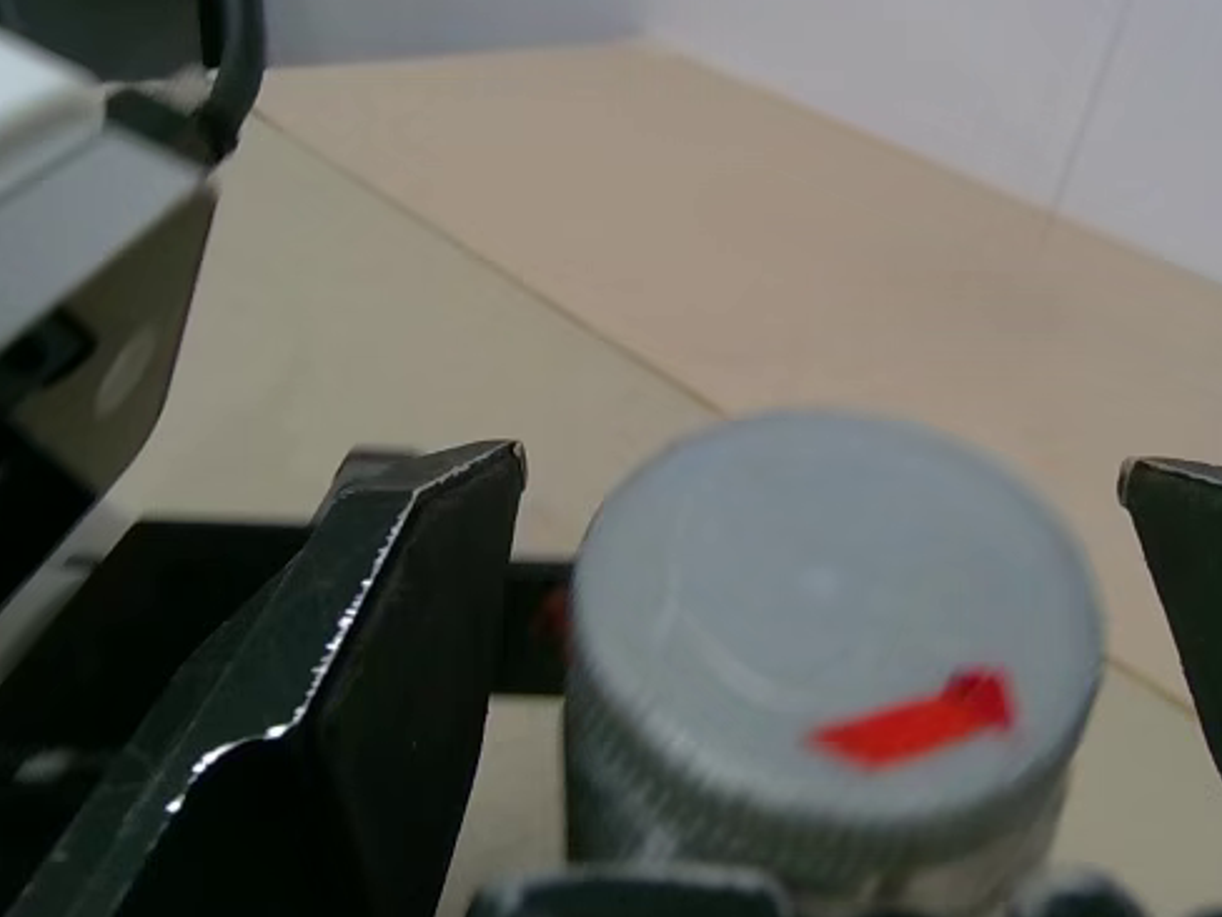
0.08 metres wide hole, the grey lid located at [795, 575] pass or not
Yes.

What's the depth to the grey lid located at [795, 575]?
It's about 8.2 centimetres away.

